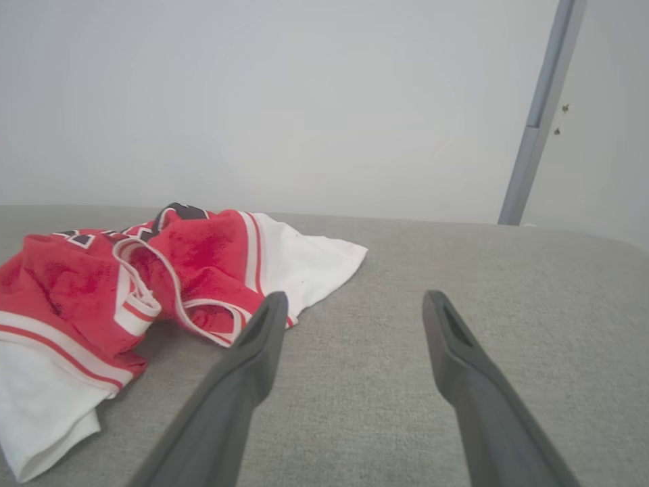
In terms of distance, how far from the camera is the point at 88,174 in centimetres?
62.2

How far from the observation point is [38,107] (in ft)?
1.85

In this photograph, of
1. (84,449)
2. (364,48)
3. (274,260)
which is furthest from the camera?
(364,48)

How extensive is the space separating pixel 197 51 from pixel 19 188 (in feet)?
1.50

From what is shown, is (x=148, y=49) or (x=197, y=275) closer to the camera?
(x=197, y=275)

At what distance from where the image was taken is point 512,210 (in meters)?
0.60

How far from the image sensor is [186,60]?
20.01 inches

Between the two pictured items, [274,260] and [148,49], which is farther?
[148,49]

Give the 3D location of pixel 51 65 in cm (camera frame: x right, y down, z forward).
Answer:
(-42.9, -27.9, 52.5)

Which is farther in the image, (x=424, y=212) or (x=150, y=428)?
(x=424, y=212)

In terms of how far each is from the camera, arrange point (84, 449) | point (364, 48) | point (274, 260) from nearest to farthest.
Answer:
point (84, 449), point (274, 260), point (364, 48)

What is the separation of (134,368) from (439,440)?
0.19m

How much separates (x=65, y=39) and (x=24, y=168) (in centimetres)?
26.6

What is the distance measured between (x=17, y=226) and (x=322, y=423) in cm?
47.4

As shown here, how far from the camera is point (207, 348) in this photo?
0.24 metres

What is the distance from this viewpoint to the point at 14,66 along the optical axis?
0.53 meters

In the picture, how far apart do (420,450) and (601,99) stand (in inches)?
24.41

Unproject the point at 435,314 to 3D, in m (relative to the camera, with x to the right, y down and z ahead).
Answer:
(0.030, 0.020, 0.090)

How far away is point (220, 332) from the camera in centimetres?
23.2

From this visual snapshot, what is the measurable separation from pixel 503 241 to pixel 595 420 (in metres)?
0.22

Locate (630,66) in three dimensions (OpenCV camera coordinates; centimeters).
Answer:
(48.1, -27.9, 47.1)

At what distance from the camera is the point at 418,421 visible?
0.19 m

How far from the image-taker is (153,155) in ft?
1.95
